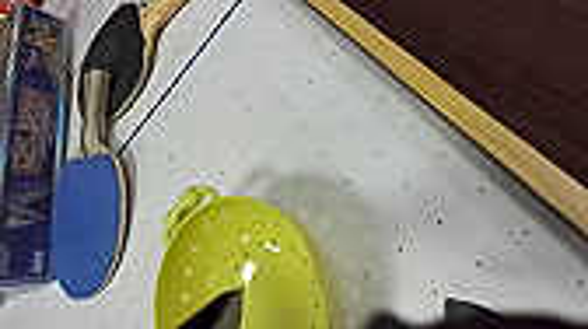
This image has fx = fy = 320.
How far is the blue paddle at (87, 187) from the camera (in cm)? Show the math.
True size ~ 24.5 cm
Edges: (87, 71), (87, 295)
Size in the image = 295 - 71 = 224 px
Depth = focal length * true size / size in the image = 320 * 24.5 / 224 = 35.0 cm
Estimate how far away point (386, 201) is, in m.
0.181
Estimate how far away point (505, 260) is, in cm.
14.6
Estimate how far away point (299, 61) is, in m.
0.236
